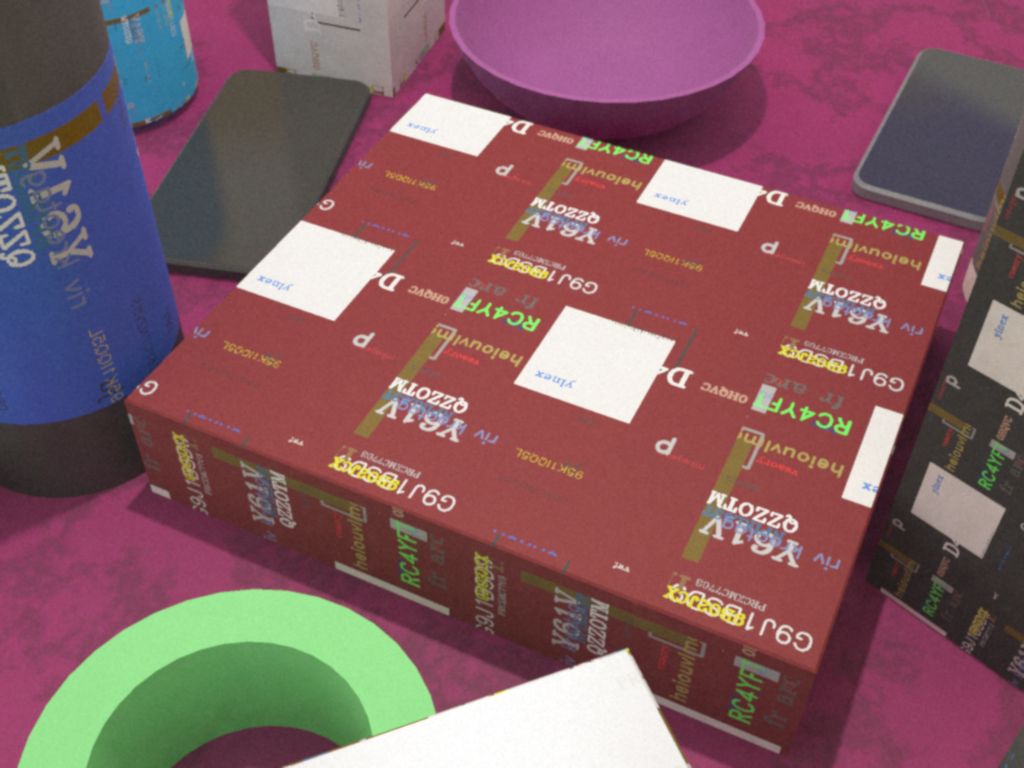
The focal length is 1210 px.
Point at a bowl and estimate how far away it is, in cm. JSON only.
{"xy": [608, 59], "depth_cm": 65.8}
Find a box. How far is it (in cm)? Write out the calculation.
Pixel: (566, 401)
Opposite edges: (242, 280), (876, 499)
Size in the image = sqrt((876 - 242)^2 + (499 - 280)^2) = 671 px
True size: about 24.0 cm
Depth = focal length * true size / size in the image = 1210 * 24.0 / 671 = 43.3 cm
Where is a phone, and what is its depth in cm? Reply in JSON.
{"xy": [944, 139], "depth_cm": 60.0}
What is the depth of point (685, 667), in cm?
36.8
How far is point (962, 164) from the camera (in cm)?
58.5
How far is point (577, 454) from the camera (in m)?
0.40
